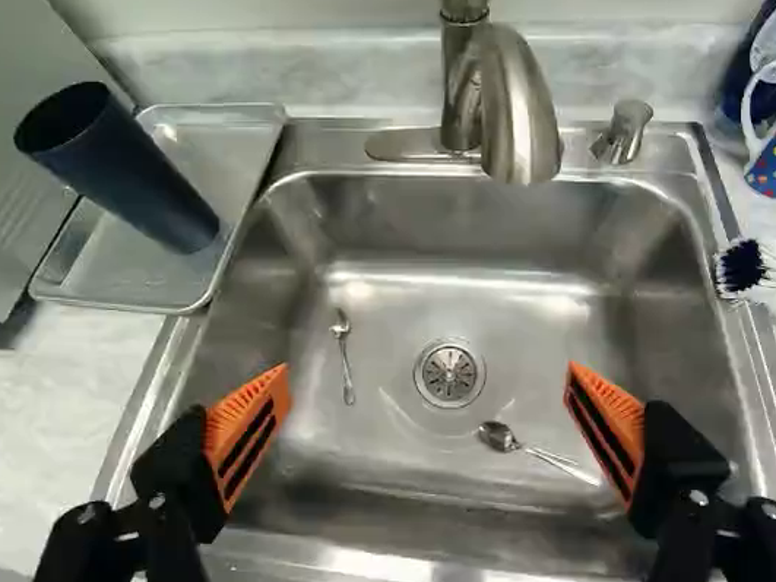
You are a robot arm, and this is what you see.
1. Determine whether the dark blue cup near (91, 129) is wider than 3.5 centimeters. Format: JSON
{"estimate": true}
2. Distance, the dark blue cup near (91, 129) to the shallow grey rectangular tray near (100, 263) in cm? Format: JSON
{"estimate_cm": 22.3}
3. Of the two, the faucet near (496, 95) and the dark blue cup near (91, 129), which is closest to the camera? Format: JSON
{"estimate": "faucet"}
